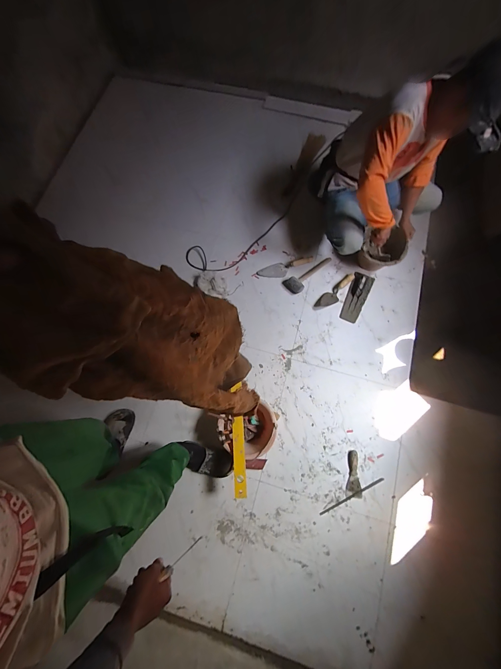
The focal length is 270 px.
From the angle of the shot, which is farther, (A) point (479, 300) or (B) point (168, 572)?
(A) point (479, 300)

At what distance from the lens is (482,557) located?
118.4cm

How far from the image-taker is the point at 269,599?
1136 millimetres

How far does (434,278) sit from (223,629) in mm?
2430

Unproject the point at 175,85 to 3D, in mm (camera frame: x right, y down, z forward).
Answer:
(-567, -1873, 2003)

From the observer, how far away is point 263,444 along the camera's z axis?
1.164 m

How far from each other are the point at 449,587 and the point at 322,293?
1.475 metres

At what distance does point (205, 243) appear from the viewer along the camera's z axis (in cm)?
186.9

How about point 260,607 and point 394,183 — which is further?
point 394,183

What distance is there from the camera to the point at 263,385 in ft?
4.518

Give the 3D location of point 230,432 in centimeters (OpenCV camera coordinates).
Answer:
(-8.9, 43.4, 117.6)

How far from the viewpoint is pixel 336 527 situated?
47.84 inches

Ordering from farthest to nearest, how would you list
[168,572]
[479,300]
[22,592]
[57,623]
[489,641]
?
[479,300], [489,641], [168,572], [57,623], [22,592]

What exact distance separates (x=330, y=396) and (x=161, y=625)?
3.970 feet

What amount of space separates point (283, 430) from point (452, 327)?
62.02 inches

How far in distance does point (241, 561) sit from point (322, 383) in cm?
88.2

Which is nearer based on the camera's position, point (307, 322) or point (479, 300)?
point (307, 322)

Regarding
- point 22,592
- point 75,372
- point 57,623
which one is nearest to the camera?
point 75,372

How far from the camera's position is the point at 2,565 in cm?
27.6

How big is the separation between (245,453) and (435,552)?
107.3 centimetres

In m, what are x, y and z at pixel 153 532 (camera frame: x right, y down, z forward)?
(-0.438, 0.892, 1.198)

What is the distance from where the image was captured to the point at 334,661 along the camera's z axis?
1.077 meters

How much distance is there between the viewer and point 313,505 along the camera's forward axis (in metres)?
1.239
